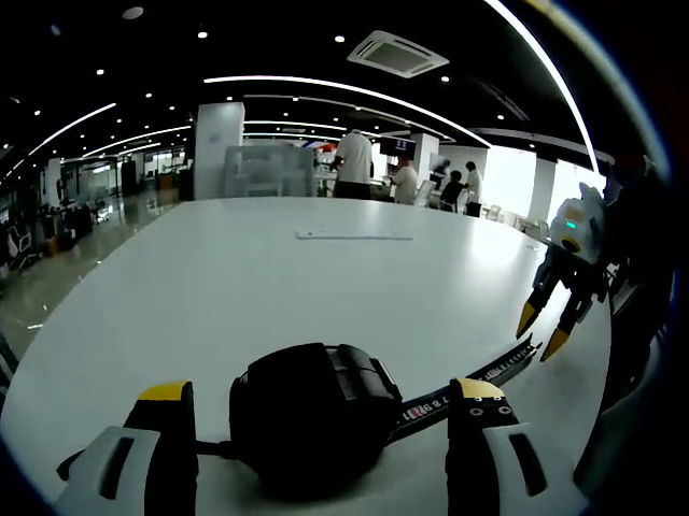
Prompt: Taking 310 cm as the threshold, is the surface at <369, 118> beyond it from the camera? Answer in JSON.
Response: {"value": true}

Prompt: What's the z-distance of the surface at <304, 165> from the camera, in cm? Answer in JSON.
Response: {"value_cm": 107.3}

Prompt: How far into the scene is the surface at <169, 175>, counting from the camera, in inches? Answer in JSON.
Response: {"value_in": 171.2}

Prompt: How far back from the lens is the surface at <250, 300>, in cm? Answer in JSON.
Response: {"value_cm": 25.8}

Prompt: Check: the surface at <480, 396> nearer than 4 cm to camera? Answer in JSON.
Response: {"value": false}

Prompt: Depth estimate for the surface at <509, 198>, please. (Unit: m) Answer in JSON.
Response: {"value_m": 4.029}

